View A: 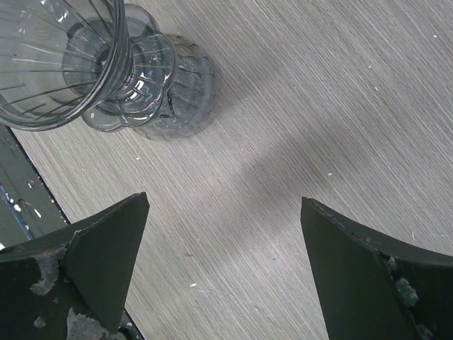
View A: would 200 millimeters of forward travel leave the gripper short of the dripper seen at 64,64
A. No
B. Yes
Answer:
A.
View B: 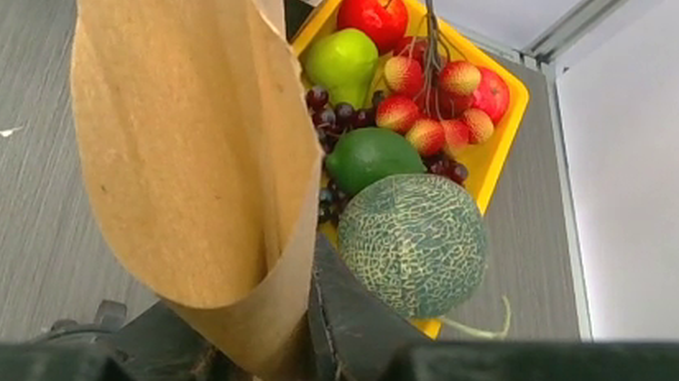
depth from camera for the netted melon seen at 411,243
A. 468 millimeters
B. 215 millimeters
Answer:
A.
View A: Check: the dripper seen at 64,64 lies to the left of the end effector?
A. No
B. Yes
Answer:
B.
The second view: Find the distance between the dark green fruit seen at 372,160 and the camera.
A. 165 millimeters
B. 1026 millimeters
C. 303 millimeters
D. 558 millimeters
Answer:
D.
